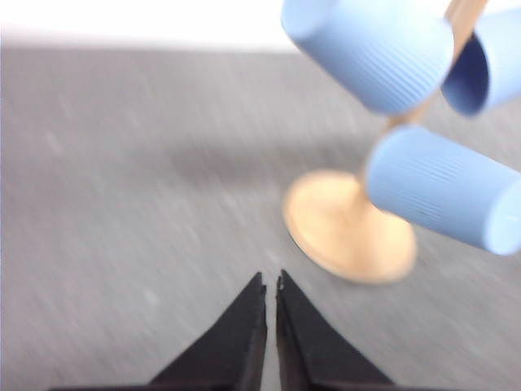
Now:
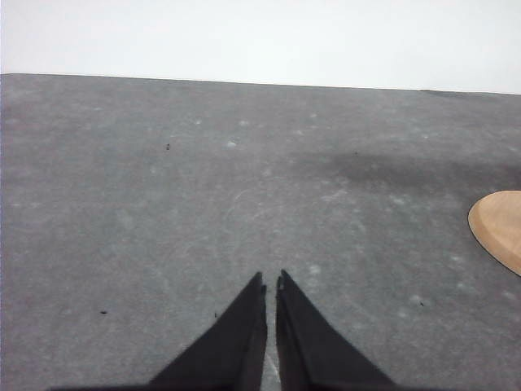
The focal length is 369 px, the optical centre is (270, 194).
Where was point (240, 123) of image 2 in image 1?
[65, 115]
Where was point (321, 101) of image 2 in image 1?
[158, 73]
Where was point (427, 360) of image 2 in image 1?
hidden
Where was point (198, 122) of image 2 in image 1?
[11, 118]
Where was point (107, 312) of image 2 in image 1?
out of view
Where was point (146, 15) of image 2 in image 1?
out of view
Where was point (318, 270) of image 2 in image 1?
[156, 298]
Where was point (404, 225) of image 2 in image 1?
[234, 229]
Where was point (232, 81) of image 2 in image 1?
[50, 46]
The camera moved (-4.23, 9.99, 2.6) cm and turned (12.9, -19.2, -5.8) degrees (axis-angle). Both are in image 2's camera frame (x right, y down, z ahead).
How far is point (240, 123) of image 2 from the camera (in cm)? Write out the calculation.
Match in image 1: (65, 115)
Lens distortion: small
Corrected for the turn = (65, 115) rotated by (-12.9, 19.2, 5.8) degrees = (213, 192)
Disparity in y = 192 - 123 = 69 px
Pixels from centre = 192 - 194 = -2 px
Depth = (focal length · move down - pixels from centre · move ahead) / disparity = (369 · 9.99 - (-2) · 2.6) / 69 = (3686.31 - (-5.2)) / 69 = 3691.51 / 69 = 53.5 cm
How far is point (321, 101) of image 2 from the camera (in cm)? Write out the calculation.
Match in image 1: (158, 73)
Lens distortion: small
Corrected for the turn = (158, 73) rotated by (-12.9, 19.2, 5.8) degrees = (295, 160)
Disparity in y = 160 - 101 = 59 px
Pixels from centre = 160 - 194 = -34 px
Depth = (focal length · move down - pixels from centre · move ahead) / disparity = (369 · 9.99 - (-34) · 2.6) / 59 = (3686.31 - (-88.4)) / 59 = 3774.71 / 59 = 64.0 cm
